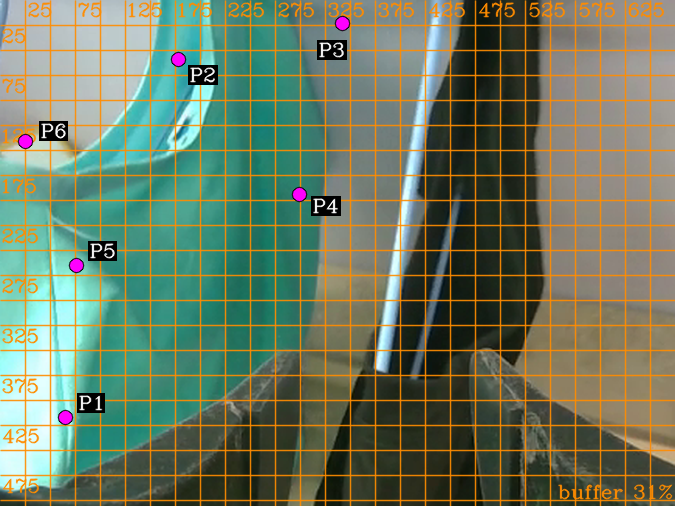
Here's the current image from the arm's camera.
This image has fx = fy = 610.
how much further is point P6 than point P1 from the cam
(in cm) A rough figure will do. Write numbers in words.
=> forty-seven centimetres
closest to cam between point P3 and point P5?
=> point P5
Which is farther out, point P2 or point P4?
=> point P4
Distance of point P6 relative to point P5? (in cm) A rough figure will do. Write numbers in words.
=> fifty-three centimetres
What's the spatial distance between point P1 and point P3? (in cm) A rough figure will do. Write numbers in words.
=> thirty-five centimetres
